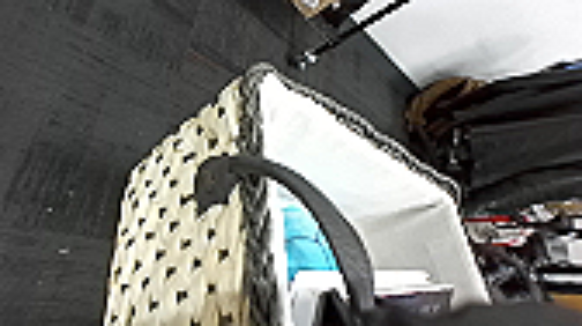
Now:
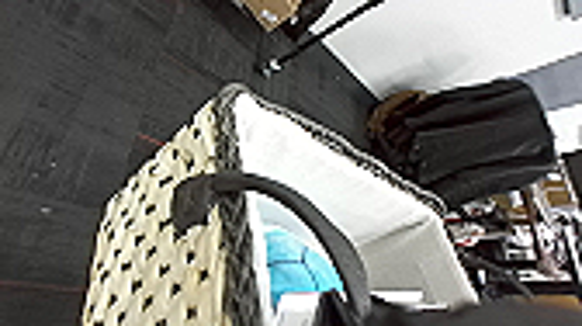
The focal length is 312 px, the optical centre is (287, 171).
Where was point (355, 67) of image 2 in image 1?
[394, 53]
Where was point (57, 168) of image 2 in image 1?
[75, 198]
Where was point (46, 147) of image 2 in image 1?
[62, 174]
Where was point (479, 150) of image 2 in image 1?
[548, 151]
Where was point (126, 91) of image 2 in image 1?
[149, 98]
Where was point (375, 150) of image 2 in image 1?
[413, 144]
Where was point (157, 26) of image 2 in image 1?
[181, 17]
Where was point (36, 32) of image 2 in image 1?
[43, 34]
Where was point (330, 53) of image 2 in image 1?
[368, 38]
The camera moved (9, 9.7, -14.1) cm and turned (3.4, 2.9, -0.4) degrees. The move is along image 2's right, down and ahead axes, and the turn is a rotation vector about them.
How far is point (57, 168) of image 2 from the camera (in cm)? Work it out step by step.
In image 1: (75, 198)
Lens distortion: small
Corrected for the turn = (75, 198) rotated by (-3.4, -2.9, 0.4) degrees = (49, 217)
Parallax in y = 217 - 168 = 49 px
Pixels from centre = 217 - 171 = 46 px
Depth = (focal length × move down - pixels from centre × move ahead) / parallax = (312 × 9.7 - 46 × (-14.1)) / 49 = (3026.4 - (-648.6)) / 49 = 3675 / 49 = 75.0 cm
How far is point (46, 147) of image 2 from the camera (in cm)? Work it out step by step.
In image 1: (62, 174)
Lens distortion: small
Corrected for the turn = (62, 174) rotated by (-3.4, -2.9, 0.4) degrees = (36, 191)
Parallax in y = 191 - 147 = 44 px
Pixels from centre = 191 - 171 = 20 px
Depth = (focal length × move down - pixels from centre × move ahead) / parallax = (312 × 9.7 - 20 × (-14.1)) / 44 = (3026.4 - (-282)) / 44 = 3308.4 / 44 = 75.2 cm
